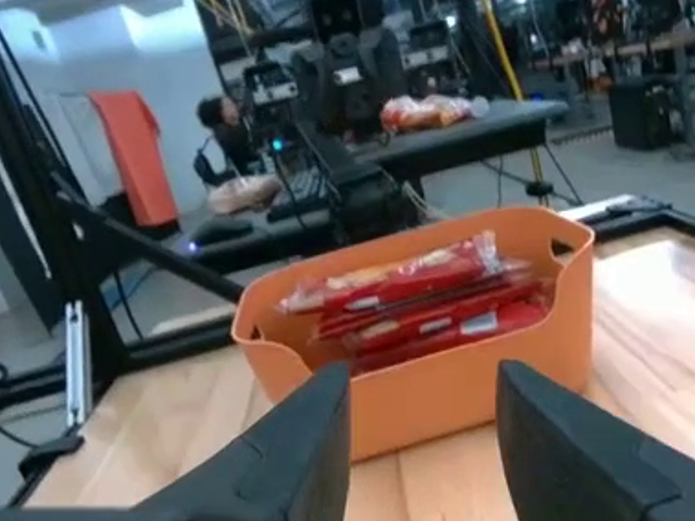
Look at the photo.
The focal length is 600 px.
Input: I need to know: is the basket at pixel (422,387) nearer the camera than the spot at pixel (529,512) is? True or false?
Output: false
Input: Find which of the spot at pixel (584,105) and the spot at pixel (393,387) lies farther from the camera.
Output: the spot at pixel (584,105)
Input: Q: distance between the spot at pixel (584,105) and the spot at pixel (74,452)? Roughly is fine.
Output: 5023 millimetres
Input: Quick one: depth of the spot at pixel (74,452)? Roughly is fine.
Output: 587 millimetres
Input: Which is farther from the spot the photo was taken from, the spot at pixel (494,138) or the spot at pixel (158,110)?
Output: the spot at pixel (158,110)
